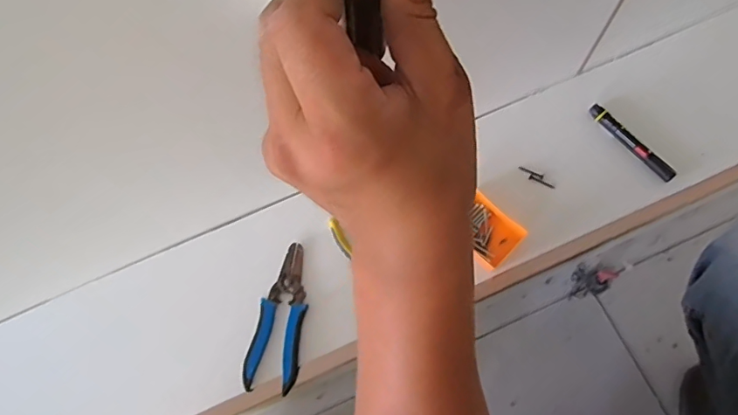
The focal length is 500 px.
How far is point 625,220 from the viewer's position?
62.7 centimetres

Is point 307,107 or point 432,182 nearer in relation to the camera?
point 307,107

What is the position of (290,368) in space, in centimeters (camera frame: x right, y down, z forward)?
(-9.1, 18.6, 58.6)

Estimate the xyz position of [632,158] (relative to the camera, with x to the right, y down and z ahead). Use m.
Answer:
(0.334, -0.062, 0.638)

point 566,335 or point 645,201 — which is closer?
point 645,201

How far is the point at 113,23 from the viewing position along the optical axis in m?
0.79

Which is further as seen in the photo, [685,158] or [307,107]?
[685,158]

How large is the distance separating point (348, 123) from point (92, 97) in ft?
2.56

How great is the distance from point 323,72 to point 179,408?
2.071ft

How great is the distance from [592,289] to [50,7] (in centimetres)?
91.9

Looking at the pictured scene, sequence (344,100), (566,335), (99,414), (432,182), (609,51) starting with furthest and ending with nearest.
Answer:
(566,335) > (609,51) > (99,414) > (432,182) > (344,100)

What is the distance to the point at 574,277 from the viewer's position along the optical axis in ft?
2.56

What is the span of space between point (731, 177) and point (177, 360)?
29.50 inches

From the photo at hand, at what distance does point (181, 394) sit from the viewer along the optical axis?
674 millimetres

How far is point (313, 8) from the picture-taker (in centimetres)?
17.1

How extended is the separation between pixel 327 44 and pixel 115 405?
632 millimetres

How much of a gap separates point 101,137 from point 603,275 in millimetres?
811

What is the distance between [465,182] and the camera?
8.74 inches

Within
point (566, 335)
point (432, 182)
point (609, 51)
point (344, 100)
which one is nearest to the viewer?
point (344, 100)

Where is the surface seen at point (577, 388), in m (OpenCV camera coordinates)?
(0.306, 0.265, 0.739)

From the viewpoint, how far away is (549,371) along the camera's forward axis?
752 millimetres

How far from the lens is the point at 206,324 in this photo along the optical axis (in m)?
0.72

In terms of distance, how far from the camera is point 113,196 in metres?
0.82
